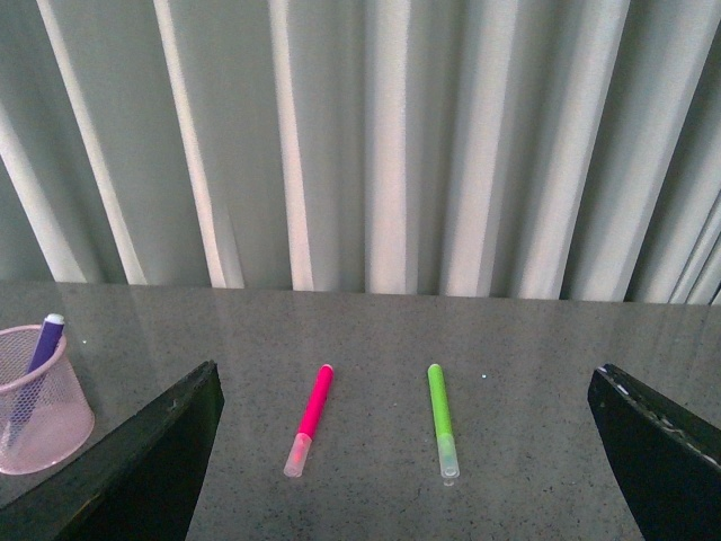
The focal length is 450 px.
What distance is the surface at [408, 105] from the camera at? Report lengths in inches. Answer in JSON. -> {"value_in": 20.3}
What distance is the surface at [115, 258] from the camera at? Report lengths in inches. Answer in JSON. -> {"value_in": 27.5}
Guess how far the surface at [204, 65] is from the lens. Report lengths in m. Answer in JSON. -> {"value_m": 0.518}
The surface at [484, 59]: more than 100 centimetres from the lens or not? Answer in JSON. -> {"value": false}
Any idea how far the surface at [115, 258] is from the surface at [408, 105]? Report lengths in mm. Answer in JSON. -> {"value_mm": 505}
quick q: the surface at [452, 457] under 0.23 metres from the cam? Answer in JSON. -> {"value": false}
